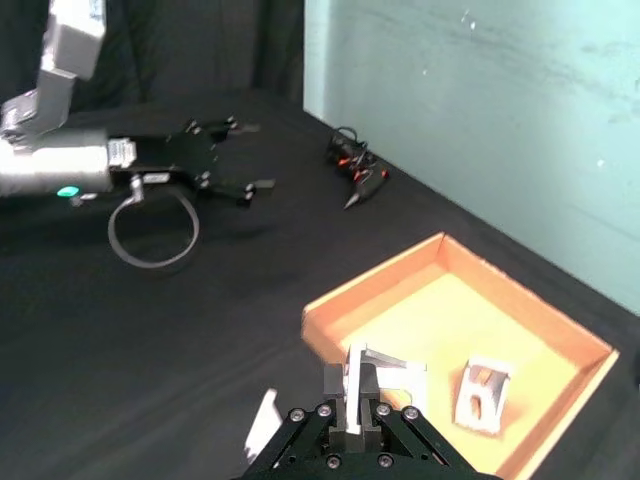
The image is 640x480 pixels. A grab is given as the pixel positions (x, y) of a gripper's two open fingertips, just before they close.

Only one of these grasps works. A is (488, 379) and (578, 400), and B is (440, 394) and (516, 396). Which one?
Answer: B

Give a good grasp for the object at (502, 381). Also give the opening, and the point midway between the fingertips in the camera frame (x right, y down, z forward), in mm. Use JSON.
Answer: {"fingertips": [[445, 391], [512, 402]], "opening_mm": 56, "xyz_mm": [131, 128, 322]}

